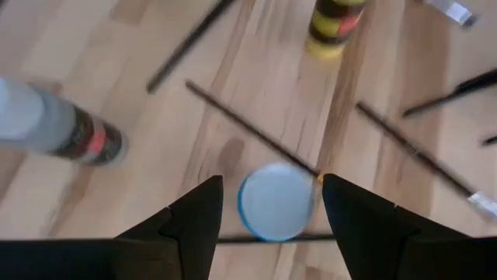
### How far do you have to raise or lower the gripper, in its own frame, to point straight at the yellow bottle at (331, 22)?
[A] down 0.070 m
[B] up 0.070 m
B

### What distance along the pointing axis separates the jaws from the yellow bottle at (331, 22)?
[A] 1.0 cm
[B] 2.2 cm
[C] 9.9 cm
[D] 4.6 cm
C

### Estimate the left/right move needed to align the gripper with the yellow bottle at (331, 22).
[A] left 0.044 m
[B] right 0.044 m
B

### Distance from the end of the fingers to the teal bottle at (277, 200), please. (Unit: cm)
1.7 cm

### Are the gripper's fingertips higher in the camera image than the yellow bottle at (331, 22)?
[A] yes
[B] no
B

